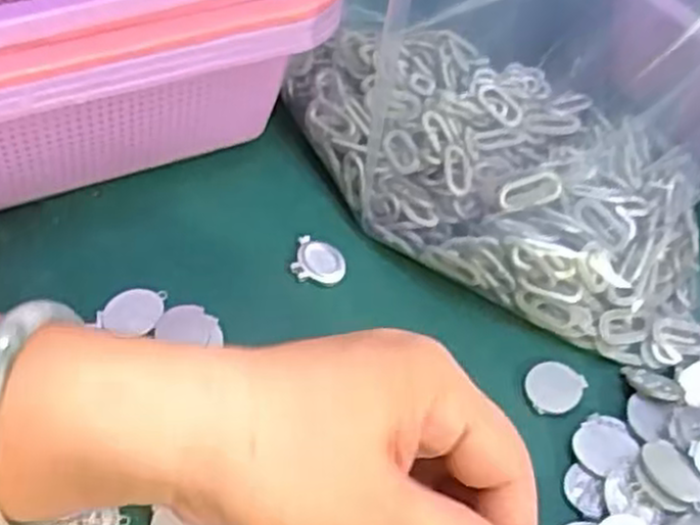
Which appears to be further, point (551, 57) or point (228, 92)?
point (551, 57)

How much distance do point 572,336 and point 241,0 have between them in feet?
0.624

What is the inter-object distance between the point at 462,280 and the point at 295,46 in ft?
0.393

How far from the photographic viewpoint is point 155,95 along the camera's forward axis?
30.8 cm

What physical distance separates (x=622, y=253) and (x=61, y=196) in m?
0.245

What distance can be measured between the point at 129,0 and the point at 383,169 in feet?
0.443

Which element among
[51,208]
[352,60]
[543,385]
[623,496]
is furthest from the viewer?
[352,60]

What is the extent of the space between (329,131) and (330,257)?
2.64 inches

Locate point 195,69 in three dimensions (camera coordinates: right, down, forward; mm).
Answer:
(-60, -75, 306)

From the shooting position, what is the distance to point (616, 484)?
0.288 m

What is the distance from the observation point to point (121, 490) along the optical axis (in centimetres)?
20.4

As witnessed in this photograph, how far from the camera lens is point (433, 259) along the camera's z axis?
0.342 meters

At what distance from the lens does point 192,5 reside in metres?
0.297

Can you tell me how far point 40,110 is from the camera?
11.17 inches

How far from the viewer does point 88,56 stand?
281mm

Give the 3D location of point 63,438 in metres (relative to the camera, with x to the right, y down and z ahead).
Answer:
(-0.071, 0.044, 0.195)

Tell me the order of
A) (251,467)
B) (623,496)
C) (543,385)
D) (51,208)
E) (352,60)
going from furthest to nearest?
(352,60) → (51,208) → (543,385) → (623,496) → (251,467)

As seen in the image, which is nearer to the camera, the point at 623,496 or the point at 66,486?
the point at 66,486

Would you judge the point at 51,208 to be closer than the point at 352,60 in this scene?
Yes

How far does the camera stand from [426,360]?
0.220 metres

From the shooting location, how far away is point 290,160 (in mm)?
392

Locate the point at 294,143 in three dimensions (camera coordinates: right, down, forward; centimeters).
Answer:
(-2.8, -6.0, 40.1)

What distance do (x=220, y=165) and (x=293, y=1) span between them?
9.9cm
